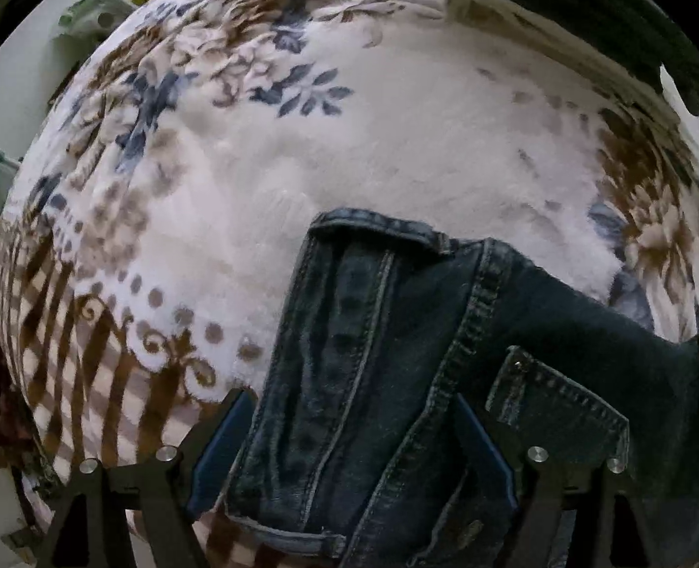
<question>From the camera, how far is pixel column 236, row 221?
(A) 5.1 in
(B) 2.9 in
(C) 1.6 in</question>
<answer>A</answer>
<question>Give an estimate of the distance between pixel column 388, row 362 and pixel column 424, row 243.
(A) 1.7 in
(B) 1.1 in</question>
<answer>A</answer>
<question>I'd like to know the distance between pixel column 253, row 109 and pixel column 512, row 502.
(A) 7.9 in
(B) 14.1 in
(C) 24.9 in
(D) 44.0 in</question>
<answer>A</answer>
